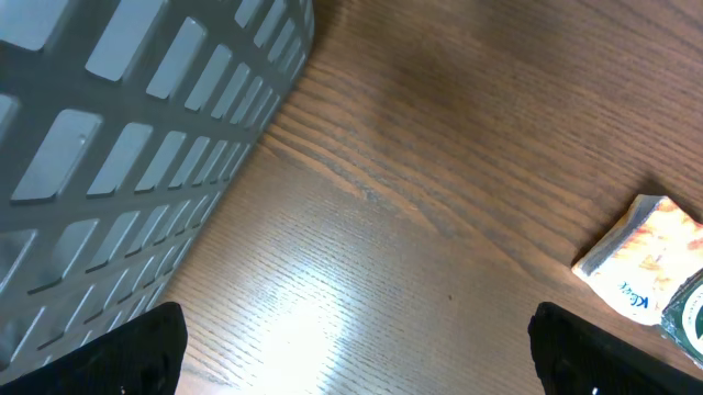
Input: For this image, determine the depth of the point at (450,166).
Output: about 26.9 centimeters
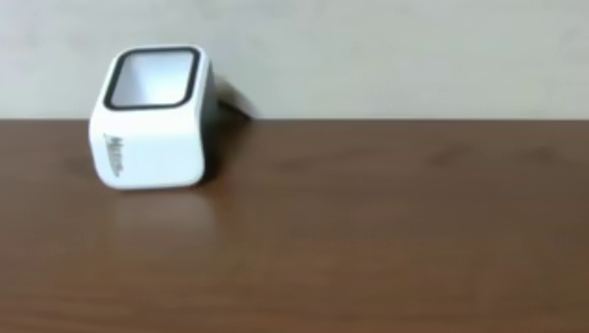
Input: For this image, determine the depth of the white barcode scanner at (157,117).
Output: about 50.3 centimeters
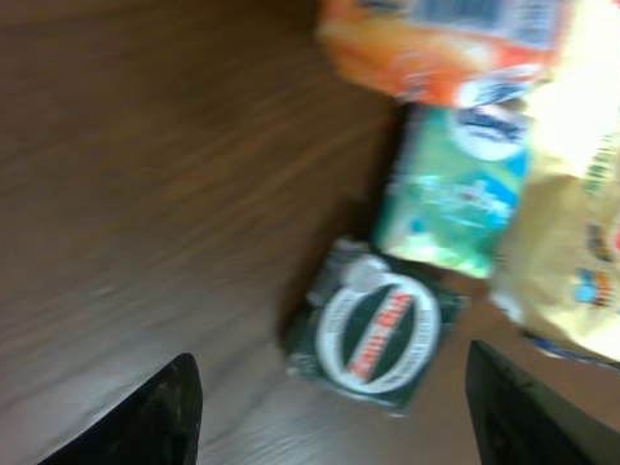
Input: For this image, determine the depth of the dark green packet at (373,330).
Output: about 18.1 centimeters
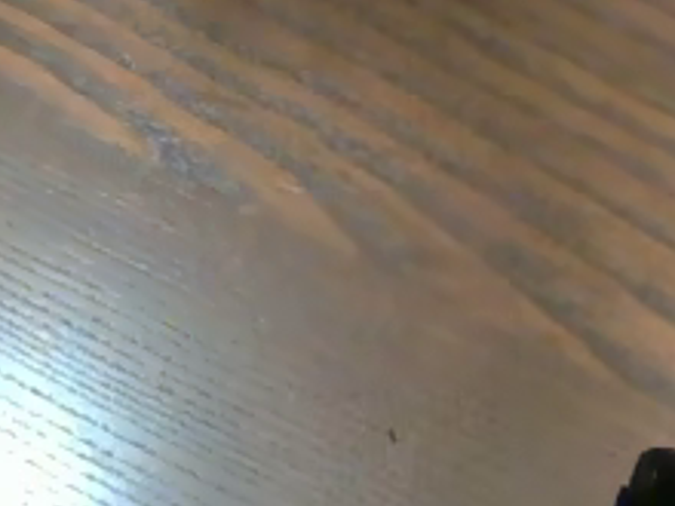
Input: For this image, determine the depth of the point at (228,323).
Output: about 27.6 centimeters
